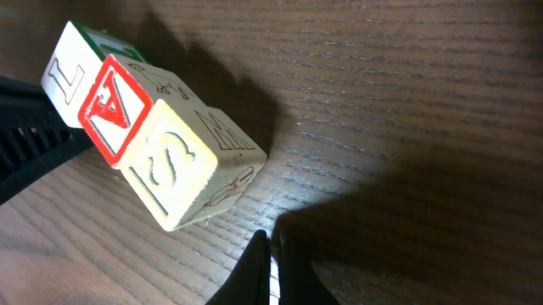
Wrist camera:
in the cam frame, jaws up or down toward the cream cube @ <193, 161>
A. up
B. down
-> A.
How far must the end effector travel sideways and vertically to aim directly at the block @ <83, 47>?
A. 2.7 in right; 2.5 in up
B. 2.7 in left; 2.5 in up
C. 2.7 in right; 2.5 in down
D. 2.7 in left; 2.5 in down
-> B.
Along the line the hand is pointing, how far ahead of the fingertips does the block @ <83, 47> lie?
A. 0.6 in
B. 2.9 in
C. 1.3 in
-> C.
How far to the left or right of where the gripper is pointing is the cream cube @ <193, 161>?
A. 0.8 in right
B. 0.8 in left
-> B.
